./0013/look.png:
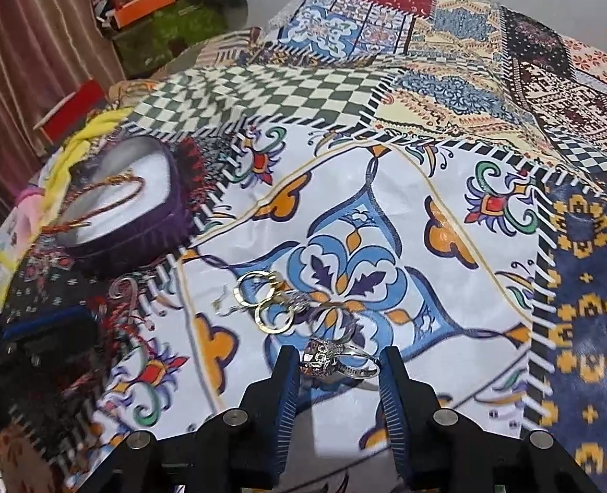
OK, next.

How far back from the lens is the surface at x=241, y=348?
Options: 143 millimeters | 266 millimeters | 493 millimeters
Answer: 143 millimeters
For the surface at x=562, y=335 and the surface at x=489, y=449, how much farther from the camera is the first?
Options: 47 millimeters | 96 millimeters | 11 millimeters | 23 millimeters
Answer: 47 millimeters
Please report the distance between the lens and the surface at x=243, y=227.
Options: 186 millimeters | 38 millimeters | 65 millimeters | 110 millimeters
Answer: 186 millimeters
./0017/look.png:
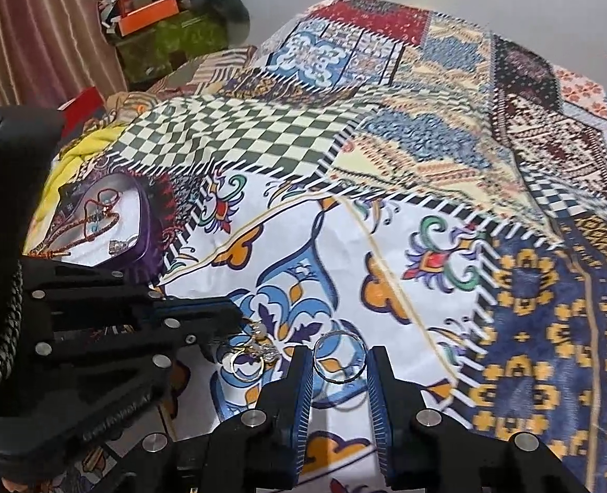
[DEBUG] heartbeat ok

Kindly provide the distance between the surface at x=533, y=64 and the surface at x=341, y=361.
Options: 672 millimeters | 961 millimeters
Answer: 672 millimeters
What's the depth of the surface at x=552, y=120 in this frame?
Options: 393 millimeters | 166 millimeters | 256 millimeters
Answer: 393 millimeters
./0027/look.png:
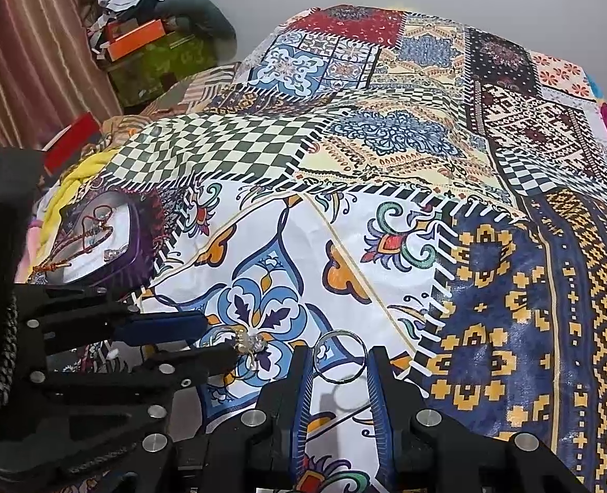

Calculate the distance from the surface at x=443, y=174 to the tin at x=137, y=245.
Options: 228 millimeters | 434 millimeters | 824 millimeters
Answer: 228 millimeters
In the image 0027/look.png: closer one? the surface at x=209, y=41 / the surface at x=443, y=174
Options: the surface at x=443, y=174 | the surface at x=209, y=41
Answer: the surface at x=443, y=174
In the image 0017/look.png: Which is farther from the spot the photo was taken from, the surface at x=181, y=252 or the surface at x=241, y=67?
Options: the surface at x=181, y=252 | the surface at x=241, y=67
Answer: the surface at x=241, y=67
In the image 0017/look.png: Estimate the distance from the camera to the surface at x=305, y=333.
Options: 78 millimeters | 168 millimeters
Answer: 168 millimeters
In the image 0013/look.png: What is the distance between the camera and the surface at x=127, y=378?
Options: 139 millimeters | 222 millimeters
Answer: 139 millimeters
